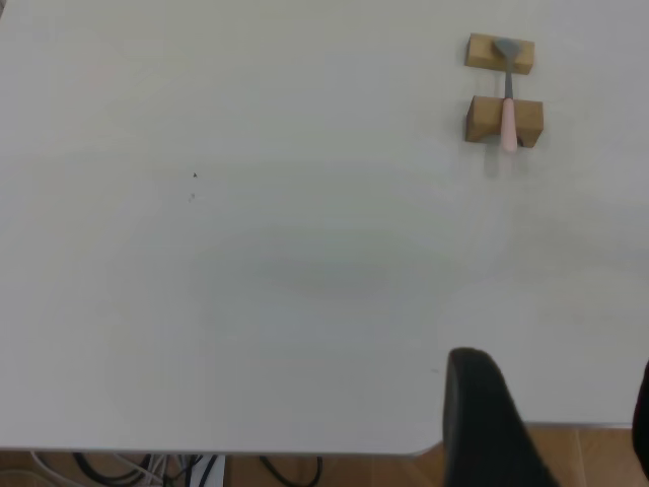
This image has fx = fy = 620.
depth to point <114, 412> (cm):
46.6
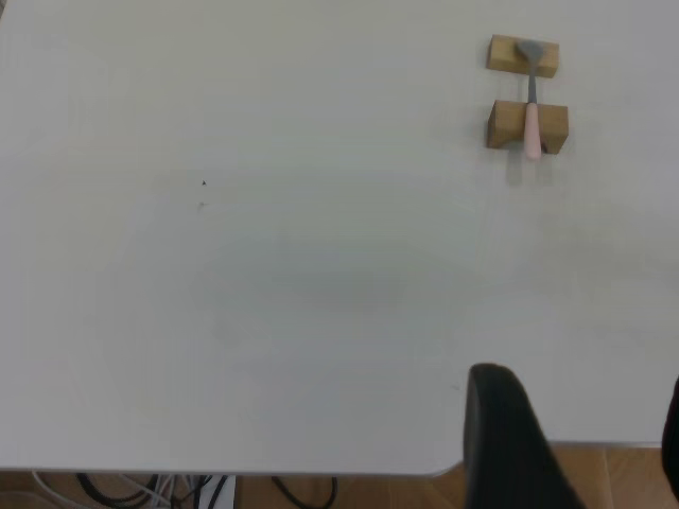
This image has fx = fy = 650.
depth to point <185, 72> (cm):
61.0
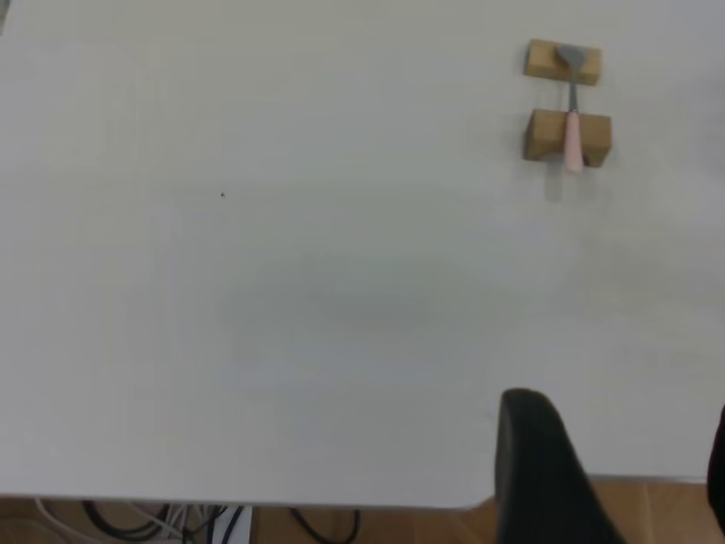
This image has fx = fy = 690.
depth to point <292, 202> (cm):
55.4
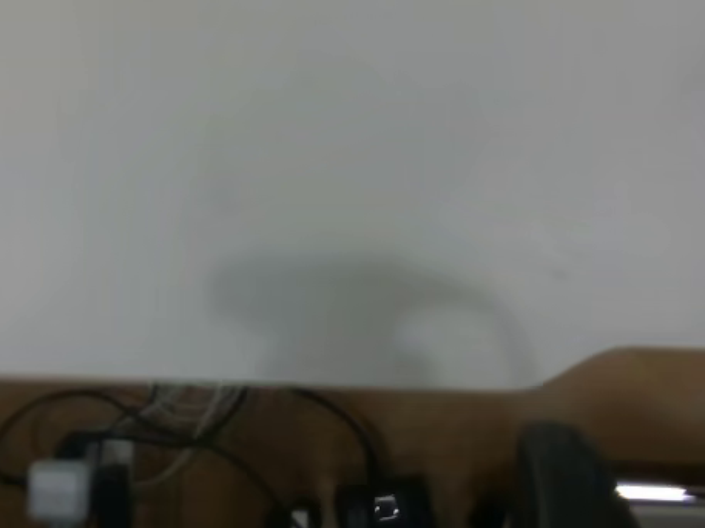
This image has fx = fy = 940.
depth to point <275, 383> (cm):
50.0
